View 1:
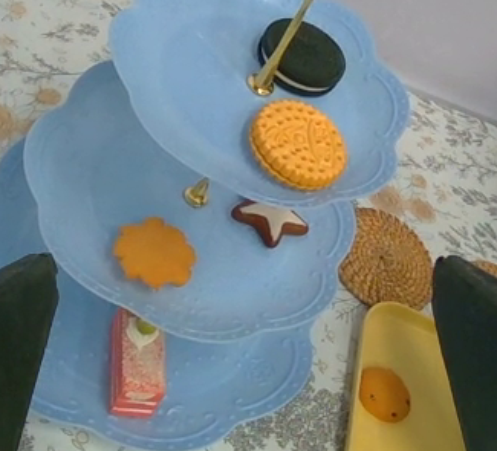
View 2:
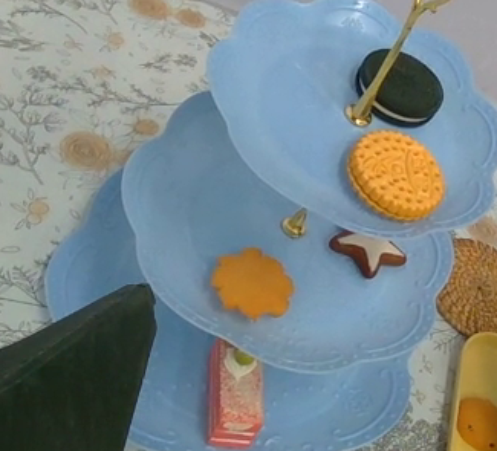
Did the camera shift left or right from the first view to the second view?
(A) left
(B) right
(A)
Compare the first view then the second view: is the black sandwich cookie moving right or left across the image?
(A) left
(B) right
(B)
